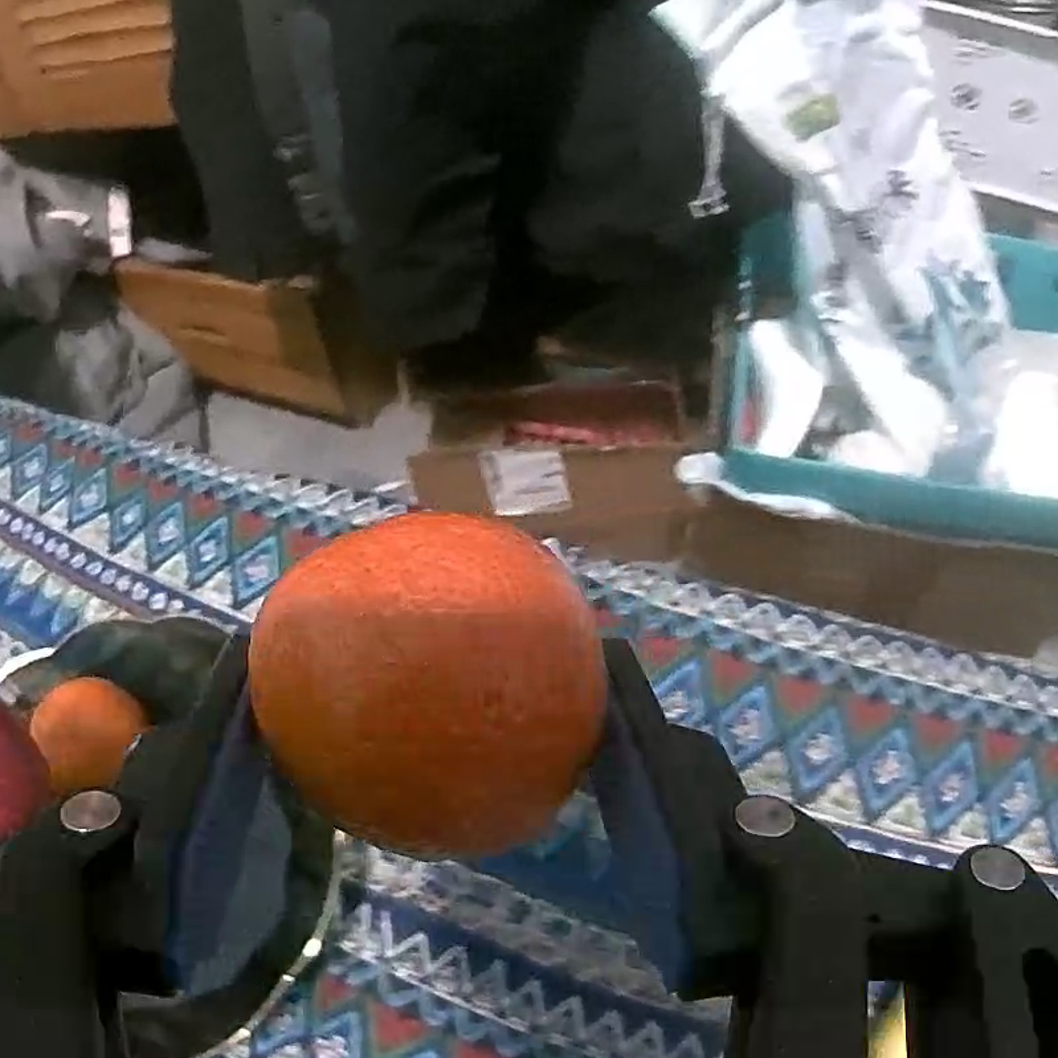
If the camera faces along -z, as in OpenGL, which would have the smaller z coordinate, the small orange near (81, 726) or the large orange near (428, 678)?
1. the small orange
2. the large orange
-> 1
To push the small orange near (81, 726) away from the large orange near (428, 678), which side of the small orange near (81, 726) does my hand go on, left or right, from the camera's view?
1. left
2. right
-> 2
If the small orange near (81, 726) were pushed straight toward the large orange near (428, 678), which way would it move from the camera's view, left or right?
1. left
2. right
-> 2
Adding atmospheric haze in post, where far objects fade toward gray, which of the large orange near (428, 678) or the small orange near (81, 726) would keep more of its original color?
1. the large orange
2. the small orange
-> 1
